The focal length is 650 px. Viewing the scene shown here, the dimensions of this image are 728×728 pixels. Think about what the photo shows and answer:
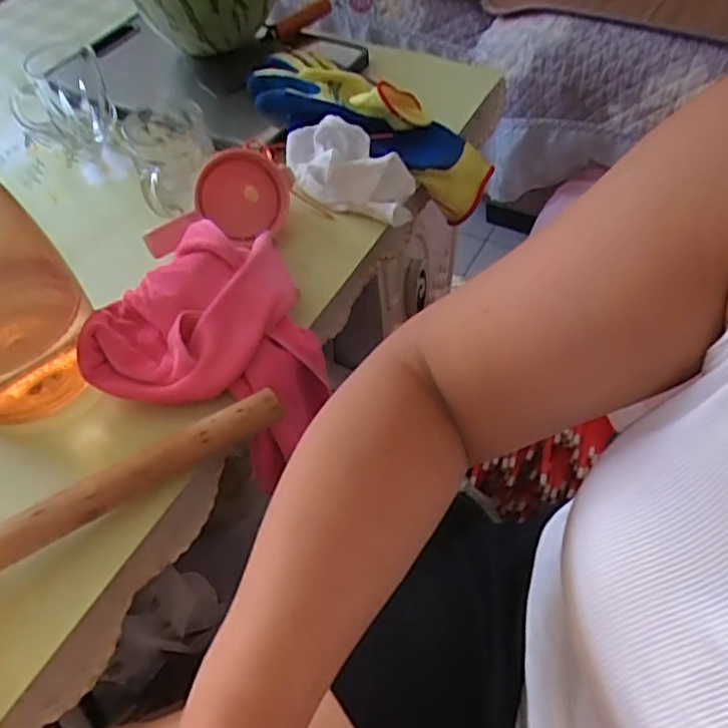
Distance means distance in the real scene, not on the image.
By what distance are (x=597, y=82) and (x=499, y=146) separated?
0.18m

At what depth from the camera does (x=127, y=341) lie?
1.697 ft

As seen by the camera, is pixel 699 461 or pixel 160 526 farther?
pixel 160 526

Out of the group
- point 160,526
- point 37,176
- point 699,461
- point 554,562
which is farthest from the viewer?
point 37,176

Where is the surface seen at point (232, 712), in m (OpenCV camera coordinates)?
(-0.049, 0.130, 0.243)

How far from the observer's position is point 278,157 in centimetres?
71.1

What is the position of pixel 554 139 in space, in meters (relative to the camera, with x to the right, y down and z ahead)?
(0.325, -0.383, 1.112)

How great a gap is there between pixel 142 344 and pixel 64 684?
246mm

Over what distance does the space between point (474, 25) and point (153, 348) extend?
100.6 cm

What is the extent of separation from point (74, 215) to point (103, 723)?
49.7 cm

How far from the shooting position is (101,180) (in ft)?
2.32

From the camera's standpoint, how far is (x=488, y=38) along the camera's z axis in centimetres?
116.8

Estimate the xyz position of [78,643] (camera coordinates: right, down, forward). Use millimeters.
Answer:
(-192, 188, 438)

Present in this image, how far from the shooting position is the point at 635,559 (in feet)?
0.95

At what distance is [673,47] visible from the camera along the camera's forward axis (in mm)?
991

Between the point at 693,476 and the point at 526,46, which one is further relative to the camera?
the point at 526,46

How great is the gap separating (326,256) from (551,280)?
347 mm

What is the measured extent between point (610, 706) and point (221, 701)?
0.591 feet

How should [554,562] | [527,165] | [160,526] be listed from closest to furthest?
[554,562], [160,526], [527,165]

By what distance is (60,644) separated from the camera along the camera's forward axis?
1.404ft

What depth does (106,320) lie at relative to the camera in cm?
51.2

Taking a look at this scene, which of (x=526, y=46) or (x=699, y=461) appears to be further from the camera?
(x=526, y=46)

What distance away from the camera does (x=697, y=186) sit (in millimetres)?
247
